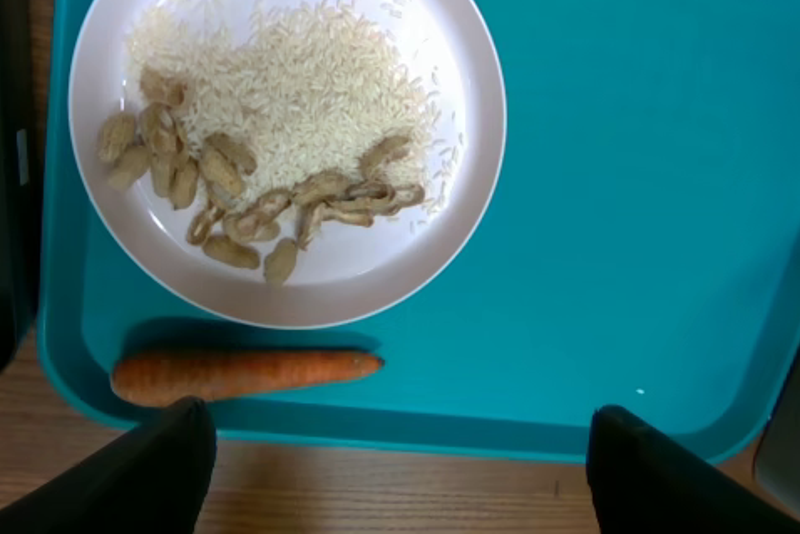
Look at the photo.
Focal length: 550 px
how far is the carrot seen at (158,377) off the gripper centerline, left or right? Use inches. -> Left: 4.5in.
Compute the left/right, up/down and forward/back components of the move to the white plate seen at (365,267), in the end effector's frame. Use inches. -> Left: 0.7in, down: 2.5in and forward: 6.7in.
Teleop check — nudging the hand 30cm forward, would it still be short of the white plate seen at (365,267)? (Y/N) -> N.
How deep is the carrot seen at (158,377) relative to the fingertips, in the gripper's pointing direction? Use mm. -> Approximately 126mm.
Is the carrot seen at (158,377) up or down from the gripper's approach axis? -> Down.
